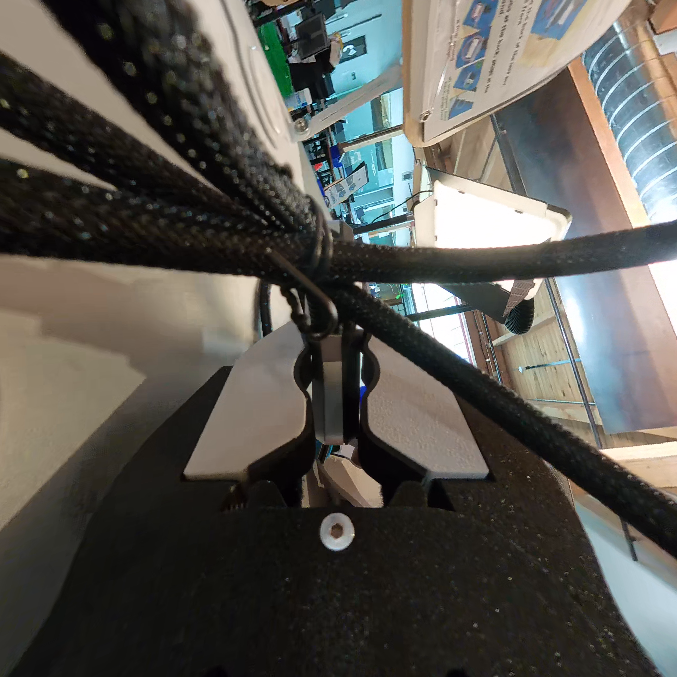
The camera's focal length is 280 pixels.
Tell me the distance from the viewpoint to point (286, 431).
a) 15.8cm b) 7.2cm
b
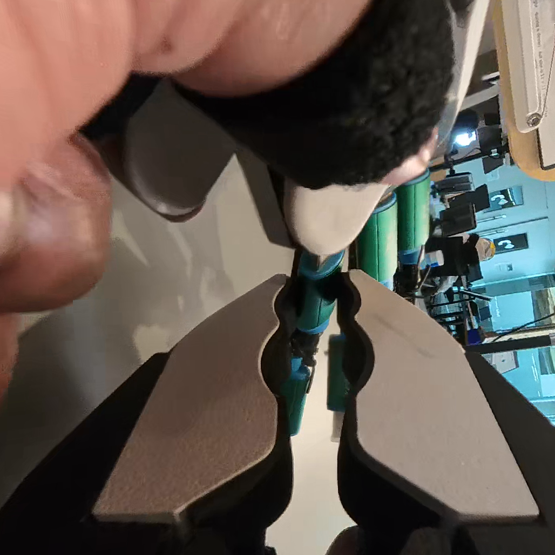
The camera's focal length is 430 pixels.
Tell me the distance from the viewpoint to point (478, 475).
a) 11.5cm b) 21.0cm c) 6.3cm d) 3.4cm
c
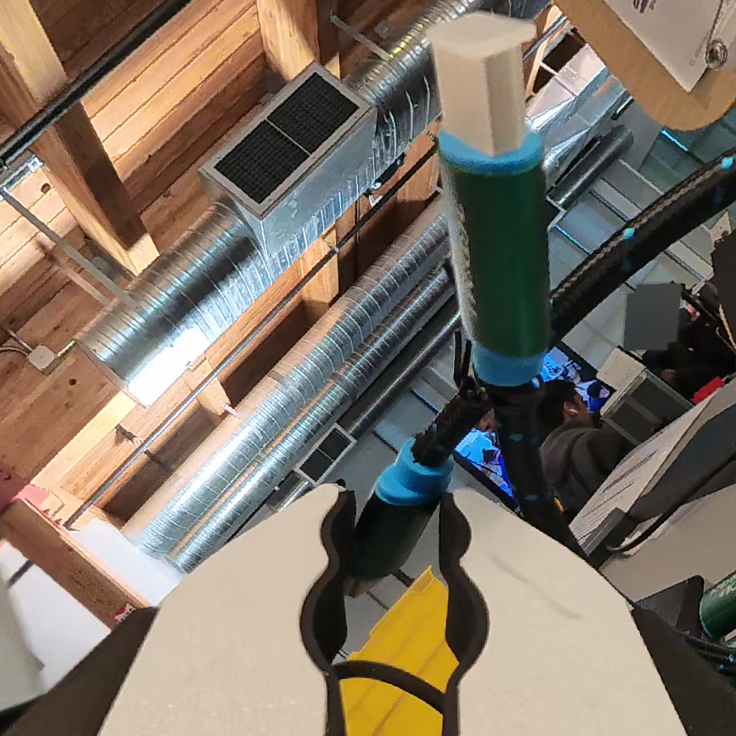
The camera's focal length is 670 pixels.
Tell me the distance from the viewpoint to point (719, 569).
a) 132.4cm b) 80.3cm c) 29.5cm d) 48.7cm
c
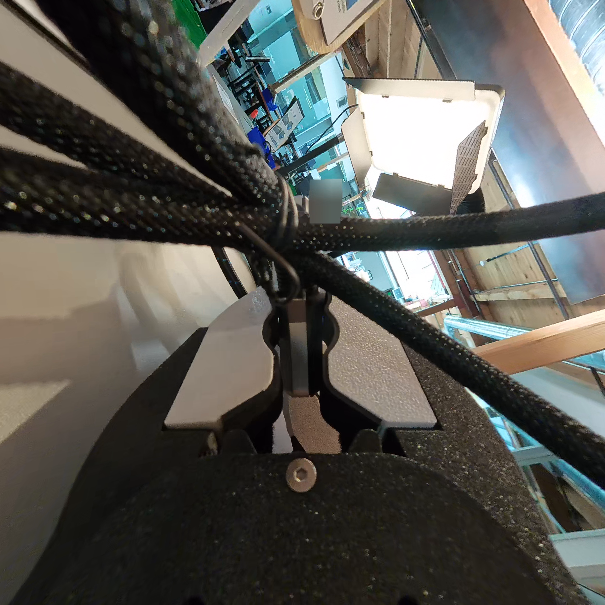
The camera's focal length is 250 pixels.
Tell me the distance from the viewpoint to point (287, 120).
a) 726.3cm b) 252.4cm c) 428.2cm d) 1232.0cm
b
